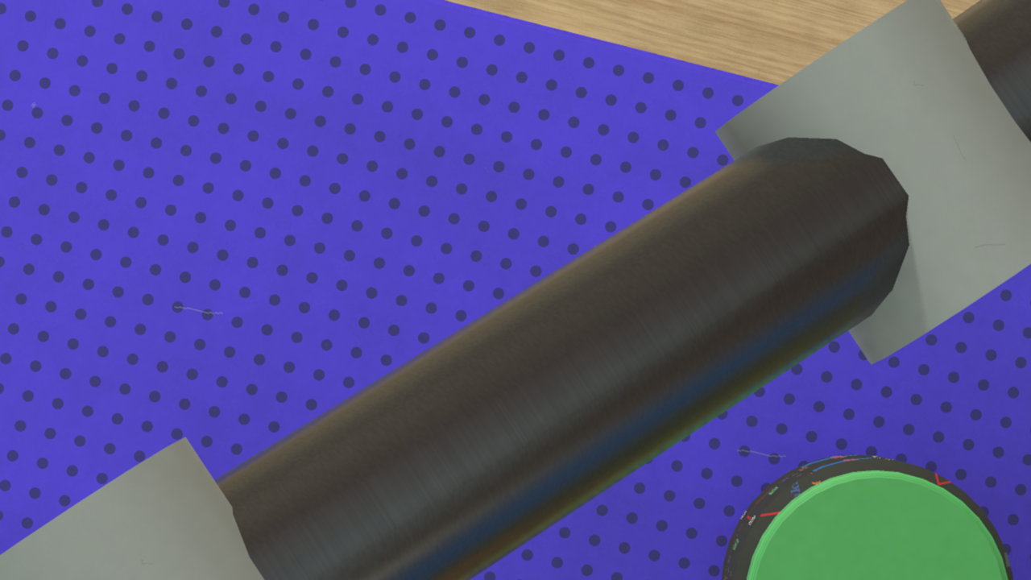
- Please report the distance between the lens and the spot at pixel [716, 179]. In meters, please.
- 1.05m
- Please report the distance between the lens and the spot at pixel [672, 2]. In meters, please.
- 2.39m
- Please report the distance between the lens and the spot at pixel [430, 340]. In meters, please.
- 1.44m
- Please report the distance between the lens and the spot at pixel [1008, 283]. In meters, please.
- 1.44m
